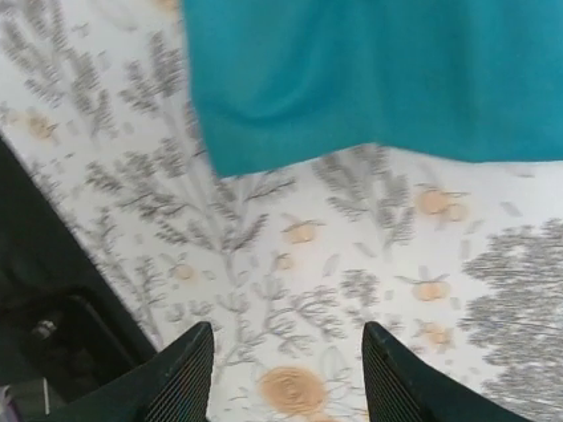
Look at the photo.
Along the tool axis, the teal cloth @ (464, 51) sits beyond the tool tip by 102 mm.
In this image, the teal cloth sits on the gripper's right.
